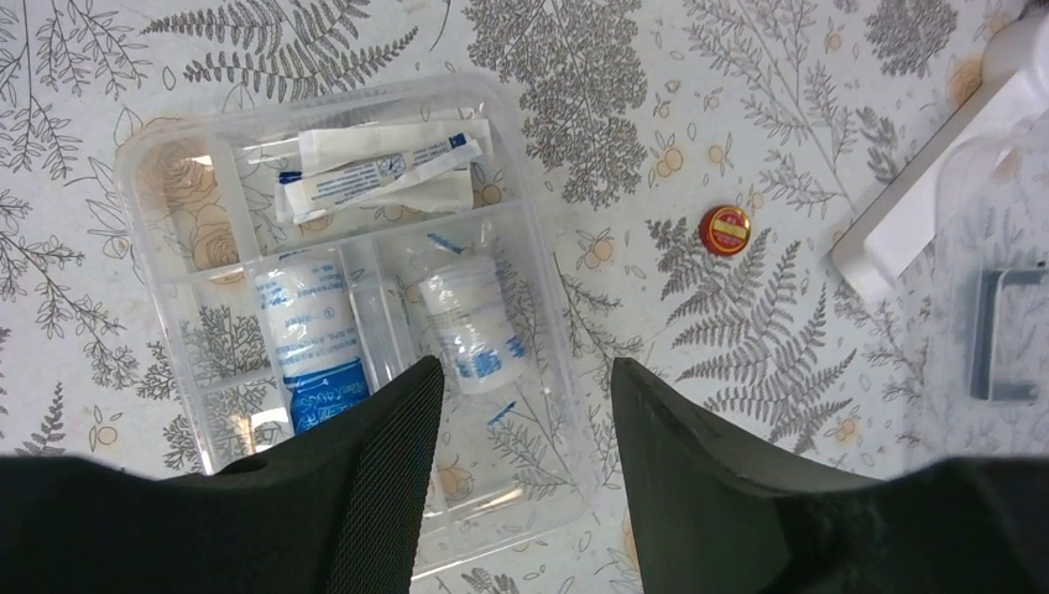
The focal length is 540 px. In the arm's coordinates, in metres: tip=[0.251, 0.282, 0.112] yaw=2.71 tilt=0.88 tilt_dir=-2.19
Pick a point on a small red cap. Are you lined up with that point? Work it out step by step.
Small red cap: at (723, 229)
Going straight down, the gripper lands at: (491, 345)
Error right in the picture ≈ 0.123 m
Error up in the picture ≈ 0.052 m
Picture right, in the arm's axes = (cos(yaw), sin(yaw)) = (cos(2.71), sin(2.71)) = (-0.908, 0.418)
Picture up, in the arm's axes = (-sin(yaw), cos(yaw)) = (-0.418, -0.908)
Move = error right * picture right + error up * picture up = 0.123 * (-0.908, 0.418) + 0.052 * (-0.418, -0.908) = (-0.133, 0.004) m
Target = tip + move = (0.251, 0.282) + (-0.133, 0.004) = (0.118, 0.286) m
Length of the move = sqrt((-0.133)^2 + 0.004^2) = 0.133 m
Lined up (within 0.02 m)? 0.133 >= 0.02, so no
